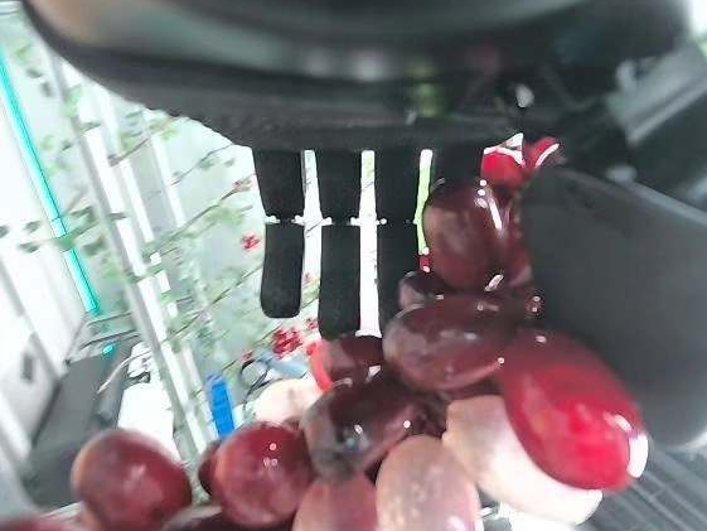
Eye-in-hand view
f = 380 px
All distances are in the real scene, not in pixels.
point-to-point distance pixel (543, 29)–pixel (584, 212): 3.1 cm.
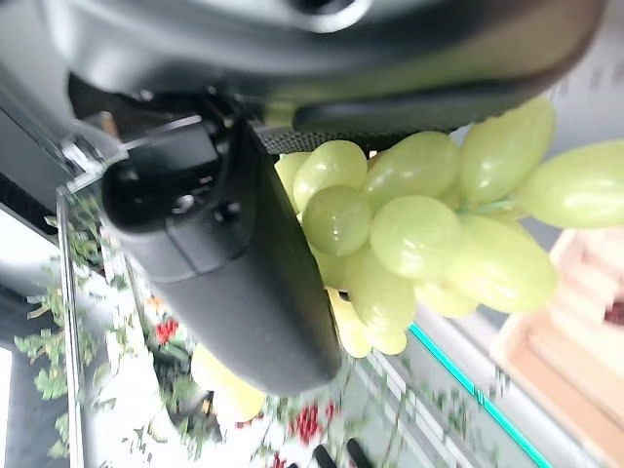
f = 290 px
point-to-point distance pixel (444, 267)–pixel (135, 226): 7.9 cm.
